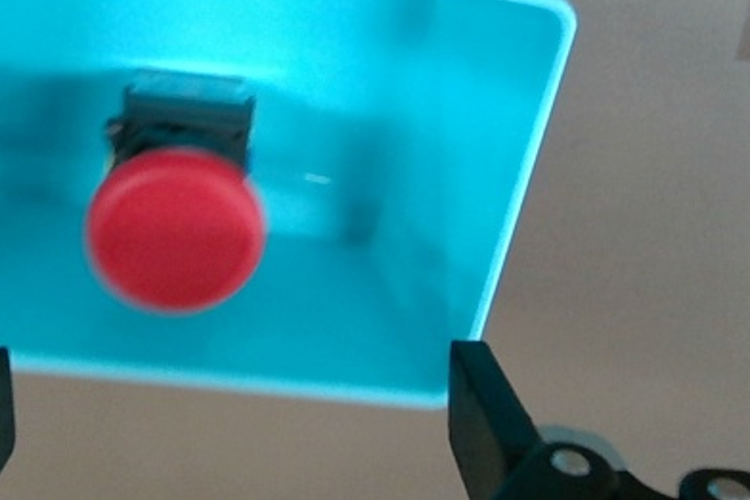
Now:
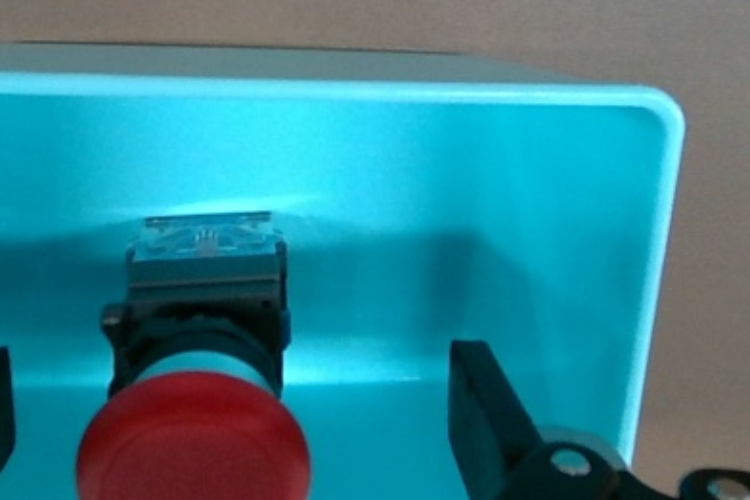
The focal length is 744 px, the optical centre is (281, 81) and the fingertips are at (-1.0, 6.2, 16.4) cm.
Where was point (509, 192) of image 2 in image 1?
[435, 86]
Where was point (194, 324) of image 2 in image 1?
[181, 137]
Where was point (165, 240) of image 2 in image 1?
[157, 84]
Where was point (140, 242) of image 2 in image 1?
[136, 82]
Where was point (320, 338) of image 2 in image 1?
[271, 191]
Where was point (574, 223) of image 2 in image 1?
[482, 105]
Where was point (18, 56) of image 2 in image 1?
out of view
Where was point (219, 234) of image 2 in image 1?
[200, 86]
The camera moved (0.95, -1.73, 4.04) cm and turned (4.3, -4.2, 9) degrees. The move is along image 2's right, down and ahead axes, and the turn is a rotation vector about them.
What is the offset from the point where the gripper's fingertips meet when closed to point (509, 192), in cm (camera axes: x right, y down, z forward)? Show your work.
Match in image 1: (435, 86)
Lens distortion: small
Without the rotation = (435, 86) rotated by (-4.3, 4.2, -9) degrees = (496, 113)
Parallax in y = 113 - 192 = -79 px
Pixels from centre = 113 - 81 = 32 px
Depth = (focal length · move down - pixels from centre · move ahead) / parallax = (744 · (-1.73) - 32 · 4.04) / (-79) = (-1287.12 - 129.28) / (-79) = -1416.4 / (-79) = 17.9 cm
Right of the camera = (x - centre x) · depth / focal length = (509 - 281) · 17.9 / 744 = 5.5 cm
Down from the camera = (y - centre y) · depth / focal length = (192 - 81) · 17.9 / 744 = 2.7 cm
Offset = (right, down, depth) - fingertips = (5.5, 2.7, 17.9) - (-1.0, 6.2, 16.4) = (6.5, -3.5, 1.5) cm
If I closed now, would that point be between the fingertips? no
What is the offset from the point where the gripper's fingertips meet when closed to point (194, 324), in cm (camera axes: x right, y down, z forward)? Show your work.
Match in image 1: (181, 137)
Lens distortion: small
Without the rotation = (181, 137) rotated by (-4.3, 4.2, -9) degrees = (250, 204)
Parallax in y = 204 - 324 = -120 px
Pixels from centre = 204 - 81 = 123 px
Depth = (focal length · move down - pixels from centre · move ahead) / parallax = (744 · (-1.73) - 123 · 4.04) / (-120) = (-1287.12 - 496.92) / (-120) = -1784.04 / (-120) = 14.9 cm
Right of the camera = (x - centre x) · depth / focal length = (194 - 281) · 14.9 / 744 = -1.7 cm
Down from the camera = (y - centre y) · depth / focal length = (324 - 81) · 14.9 / 744 = 4.9 cm
Offset = (right, down, depth) - fingertips = (-1.7, 4.9, 14.9) - (-1.0, 6.2, 16.4) = (-0.7, -1.3, -1.5) cm
If I closed now, would that point be between the fingertips? maybe
